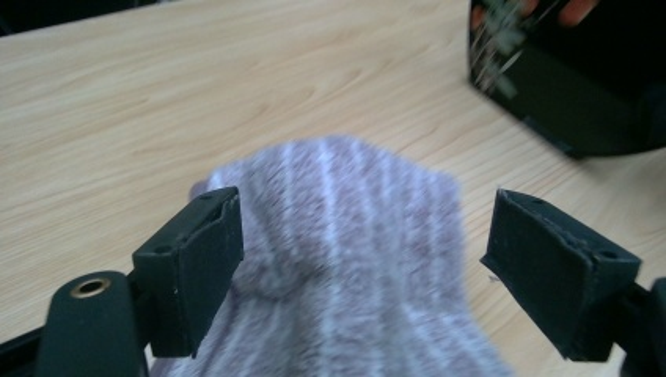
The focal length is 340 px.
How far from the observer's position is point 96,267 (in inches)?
6.84

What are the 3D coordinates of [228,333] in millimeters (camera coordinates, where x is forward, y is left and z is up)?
(150, 46, -64)

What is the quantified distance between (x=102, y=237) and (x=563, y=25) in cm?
28.9

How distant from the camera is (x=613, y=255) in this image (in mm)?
62

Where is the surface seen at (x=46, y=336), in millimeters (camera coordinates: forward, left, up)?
(50, 42, -22)

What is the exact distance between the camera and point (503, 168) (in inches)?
8.85

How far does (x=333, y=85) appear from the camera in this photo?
283mm

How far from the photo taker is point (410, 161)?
226mm

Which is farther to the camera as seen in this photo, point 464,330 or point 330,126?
point 330,126

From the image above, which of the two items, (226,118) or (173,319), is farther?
(226,118)

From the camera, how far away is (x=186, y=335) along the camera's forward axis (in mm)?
67

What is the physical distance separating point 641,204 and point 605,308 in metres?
0.201

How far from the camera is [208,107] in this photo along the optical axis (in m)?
0.261

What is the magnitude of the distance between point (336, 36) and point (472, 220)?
0.764 feet

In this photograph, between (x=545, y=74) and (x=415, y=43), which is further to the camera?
(x=415, y=43)

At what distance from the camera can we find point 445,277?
17.2 centimetres

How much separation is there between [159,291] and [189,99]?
0.773 ft
